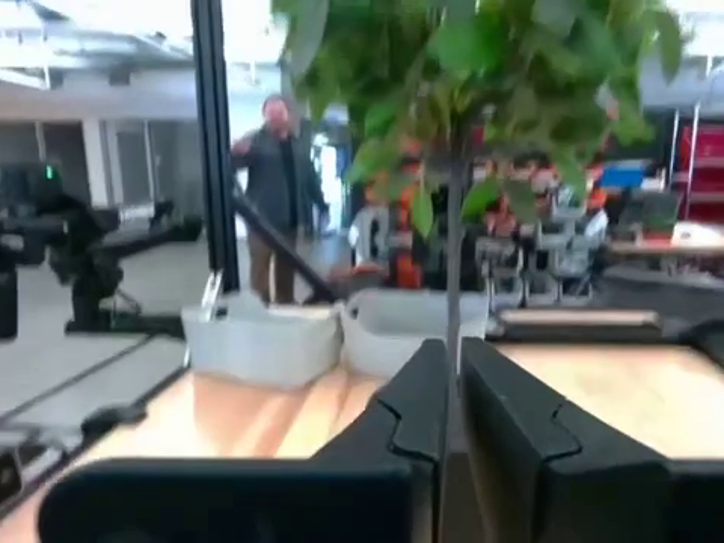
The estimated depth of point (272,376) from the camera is 605 millimetres.
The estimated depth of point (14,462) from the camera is 412 millimetres.
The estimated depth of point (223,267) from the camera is 782 millimetres.
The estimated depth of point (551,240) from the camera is 2241 millimetres.
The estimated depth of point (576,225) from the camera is 2212 millimetres.
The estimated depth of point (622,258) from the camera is 2287 millimetres.
